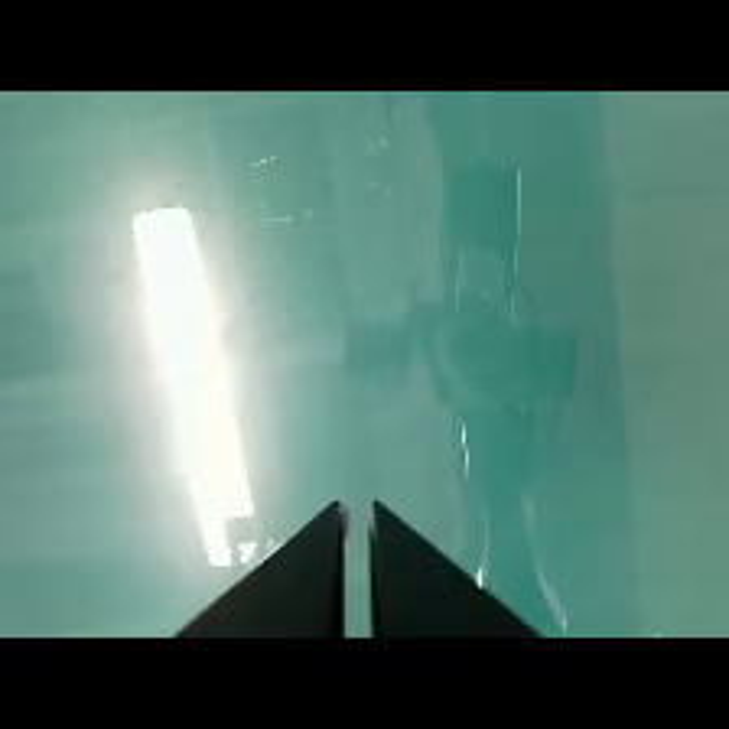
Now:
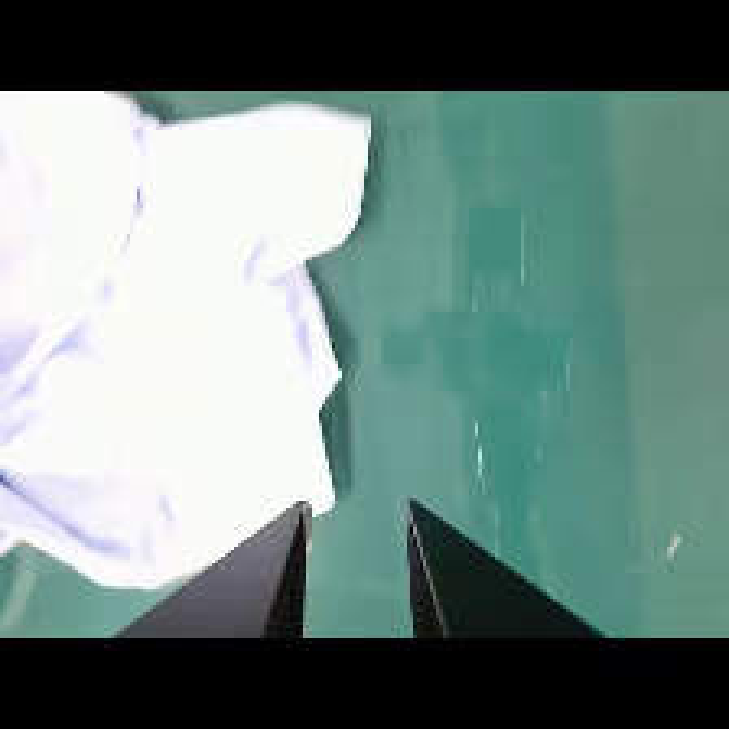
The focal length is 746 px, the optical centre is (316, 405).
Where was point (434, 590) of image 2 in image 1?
on the gripper
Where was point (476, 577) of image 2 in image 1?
on the gripper
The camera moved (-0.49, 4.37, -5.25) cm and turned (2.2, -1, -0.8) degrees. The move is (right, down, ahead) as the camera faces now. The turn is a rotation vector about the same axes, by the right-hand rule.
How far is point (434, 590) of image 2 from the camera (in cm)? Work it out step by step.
Same point in image 1: it moves with the camera, so can't triangulate
Estimated depth: about 12.9 cm
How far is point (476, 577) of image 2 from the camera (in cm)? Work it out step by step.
Same point in image 1: it moves with the camera, so can't triangulate
Estimated depth: about 12.3 cm
